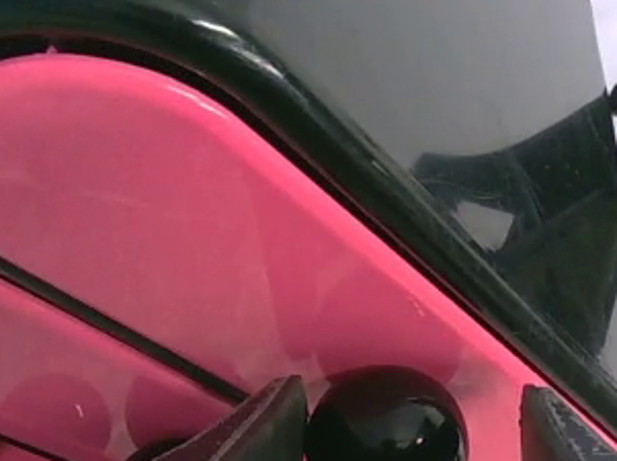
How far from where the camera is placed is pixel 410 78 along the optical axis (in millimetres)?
135

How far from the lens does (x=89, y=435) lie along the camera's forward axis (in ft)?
0.562

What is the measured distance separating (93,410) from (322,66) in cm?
8.8

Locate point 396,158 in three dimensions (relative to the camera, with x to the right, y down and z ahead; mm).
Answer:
(13, -11, 120)

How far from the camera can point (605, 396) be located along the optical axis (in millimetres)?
157

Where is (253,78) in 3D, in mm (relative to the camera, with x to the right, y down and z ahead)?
(-6, -19, 104)

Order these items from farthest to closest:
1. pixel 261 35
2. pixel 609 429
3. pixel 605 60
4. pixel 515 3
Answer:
pixel 605 60 → pixel 515 3 → pixel 609 429 → pixel 261 35

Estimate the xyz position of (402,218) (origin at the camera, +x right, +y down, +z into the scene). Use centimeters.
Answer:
(1.4, -0.2, 11.9)

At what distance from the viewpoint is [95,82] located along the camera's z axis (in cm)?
10.3

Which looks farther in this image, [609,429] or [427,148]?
[609,429]

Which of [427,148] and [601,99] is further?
[601,99]

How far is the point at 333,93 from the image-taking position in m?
0.112

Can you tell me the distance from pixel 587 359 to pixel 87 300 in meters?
0.093

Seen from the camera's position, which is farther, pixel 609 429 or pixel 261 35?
pixel 609 429

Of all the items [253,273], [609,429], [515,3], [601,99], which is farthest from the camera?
[601,99]

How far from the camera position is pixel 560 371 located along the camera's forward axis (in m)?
0.147

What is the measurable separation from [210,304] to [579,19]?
7.26 inches

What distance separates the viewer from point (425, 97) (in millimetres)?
137

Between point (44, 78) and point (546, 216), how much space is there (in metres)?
0.101

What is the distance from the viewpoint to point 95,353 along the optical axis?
14.7 centimetres

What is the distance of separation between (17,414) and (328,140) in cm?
9.8

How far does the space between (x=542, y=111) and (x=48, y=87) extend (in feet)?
0.401

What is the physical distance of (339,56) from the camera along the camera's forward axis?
0.386ft
